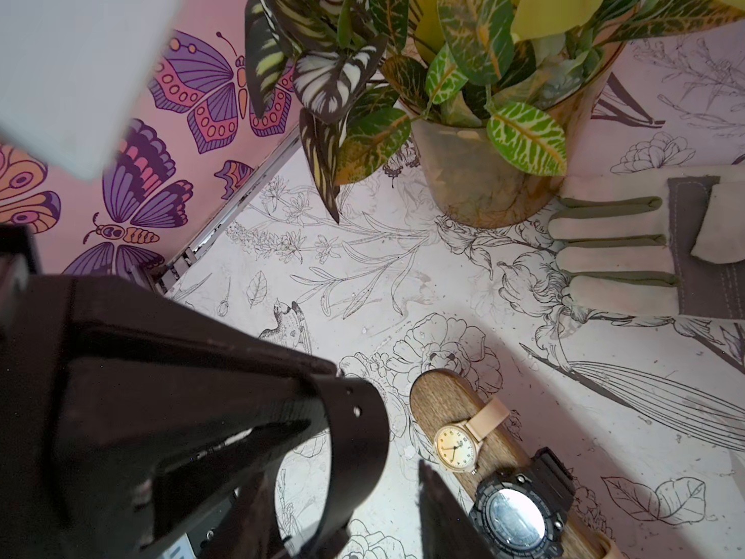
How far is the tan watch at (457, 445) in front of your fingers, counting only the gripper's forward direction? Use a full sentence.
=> The axial distance from the jaws to the tan watch at (457, 445) is 0.118 m.
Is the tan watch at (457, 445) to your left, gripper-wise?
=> No.
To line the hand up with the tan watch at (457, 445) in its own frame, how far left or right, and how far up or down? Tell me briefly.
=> It's 0.083 m to the right and 0.115 m down.
